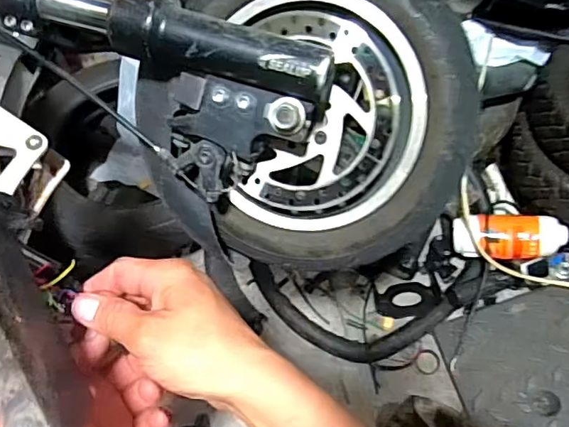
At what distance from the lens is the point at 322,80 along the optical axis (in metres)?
0.317

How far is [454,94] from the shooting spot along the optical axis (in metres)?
0.363

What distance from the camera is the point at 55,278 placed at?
35.8 centimetres

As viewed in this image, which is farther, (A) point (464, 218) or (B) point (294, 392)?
(A) point (464, 218)

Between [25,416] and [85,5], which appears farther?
[85,5]

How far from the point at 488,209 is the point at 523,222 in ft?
0.211

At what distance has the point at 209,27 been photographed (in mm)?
329

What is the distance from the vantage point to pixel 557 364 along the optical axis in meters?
0.728

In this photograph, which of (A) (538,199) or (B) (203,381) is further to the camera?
(A) (538,199)

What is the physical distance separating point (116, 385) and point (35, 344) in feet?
0.407

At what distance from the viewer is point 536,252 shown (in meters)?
0.780

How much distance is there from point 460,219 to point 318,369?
315 millimetres

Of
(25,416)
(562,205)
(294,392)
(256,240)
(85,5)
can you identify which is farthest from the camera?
(562,205)

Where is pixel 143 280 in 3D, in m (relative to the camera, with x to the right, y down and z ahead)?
(-0.096, 0.046, 0.364)

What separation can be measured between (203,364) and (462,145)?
23.0cm

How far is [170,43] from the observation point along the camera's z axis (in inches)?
13.14

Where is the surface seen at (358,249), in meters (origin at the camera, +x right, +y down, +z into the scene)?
(0.056, 0.027, 0.402)

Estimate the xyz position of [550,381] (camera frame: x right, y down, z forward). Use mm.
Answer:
(365, 230, 723)

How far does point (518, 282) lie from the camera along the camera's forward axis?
80.5 cm

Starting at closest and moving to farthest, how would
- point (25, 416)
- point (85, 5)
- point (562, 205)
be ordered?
point (25, 416) < point (85, 5) < point (562, 205)

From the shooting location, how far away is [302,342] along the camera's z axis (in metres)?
0.816

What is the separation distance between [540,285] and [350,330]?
0.298m

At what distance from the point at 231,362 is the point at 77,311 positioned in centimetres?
11.1
